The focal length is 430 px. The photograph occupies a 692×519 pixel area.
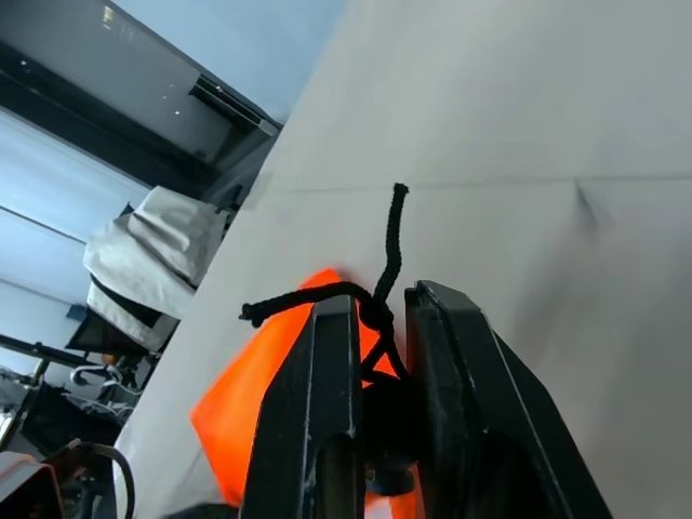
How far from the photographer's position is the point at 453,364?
2.70 inches

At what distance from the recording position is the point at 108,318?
1.218 metres

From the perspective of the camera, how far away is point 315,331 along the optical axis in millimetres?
75

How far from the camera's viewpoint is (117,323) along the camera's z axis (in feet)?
3.982

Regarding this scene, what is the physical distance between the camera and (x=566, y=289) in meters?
0.165

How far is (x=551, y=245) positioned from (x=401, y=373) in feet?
0.395

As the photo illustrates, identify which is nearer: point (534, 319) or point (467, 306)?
point (467, 306)

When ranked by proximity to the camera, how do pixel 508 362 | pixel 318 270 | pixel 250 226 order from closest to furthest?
1. pixel 508 362
2. pixel 318 270
3. pixel 250 226

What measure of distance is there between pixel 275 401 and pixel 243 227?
51.8 cm

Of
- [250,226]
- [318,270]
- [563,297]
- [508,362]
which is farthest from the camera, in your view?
[250,226]

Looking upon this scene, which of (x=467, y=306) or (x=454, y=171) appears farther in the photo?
(x=454, y=171)

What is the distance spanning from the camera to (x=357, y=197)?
338mm

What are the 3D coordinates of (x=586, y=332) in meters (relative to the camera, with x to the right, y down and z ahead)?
(0.088, 0.026, 0.151)

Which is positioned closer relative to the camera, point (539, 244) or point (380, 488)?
point (380, 488)

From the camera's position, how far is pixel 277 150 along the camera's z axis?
0.592m

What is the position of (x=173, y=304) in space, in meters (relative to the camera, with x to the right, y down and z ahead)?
(-0.466, 0.128, 1.186)

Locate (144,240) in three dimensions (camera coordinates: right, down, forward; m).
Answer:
(-0.544, -0.050, 1.178)

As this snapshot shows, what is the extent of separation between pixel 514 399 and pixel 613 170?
0.491 feet

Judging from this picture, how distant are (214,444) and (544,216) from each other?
0.252m

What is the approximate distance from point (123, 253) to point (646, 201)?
124.2 cm

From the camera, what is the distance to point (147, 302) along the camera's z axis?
46.74 inches

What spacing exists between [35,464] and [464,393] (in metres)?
0.240

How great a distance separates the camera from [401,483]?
78 millimetres
